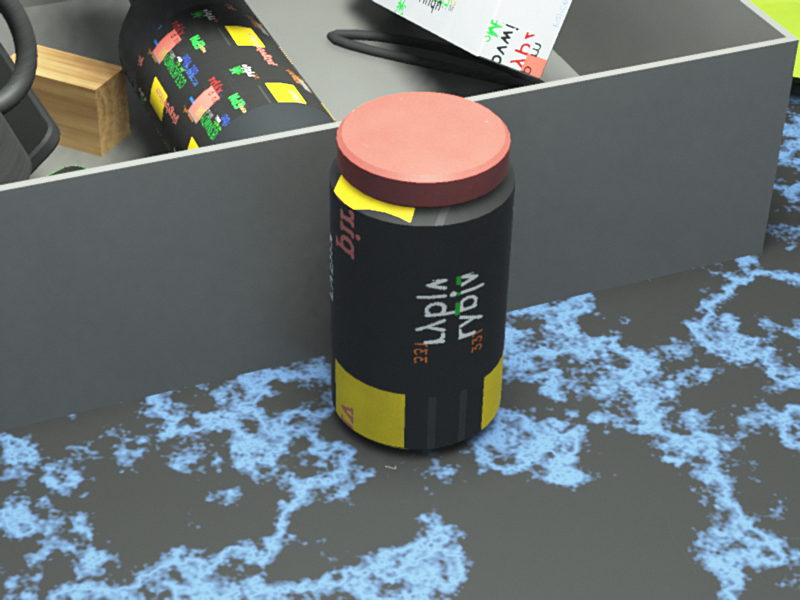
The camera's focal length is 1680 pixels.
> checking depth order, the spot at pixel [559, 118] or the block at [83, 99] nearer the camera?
It looks like the spot at pixel [559, 118] is nearer.
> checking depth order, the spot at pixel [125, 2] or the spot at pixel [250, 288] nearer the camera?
It looks like the spot at pixel [250, 288] is nearer.
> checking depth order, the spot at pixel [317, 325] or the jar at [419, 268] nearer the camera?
It looks like the jar at [419, 268] is nearer.
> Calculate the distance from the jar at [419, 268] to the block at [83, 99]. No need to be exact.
Looks like 12 inches.
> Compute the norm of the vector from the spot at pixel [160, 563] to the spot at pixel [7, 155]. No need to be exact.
They're about 8 inches apart.
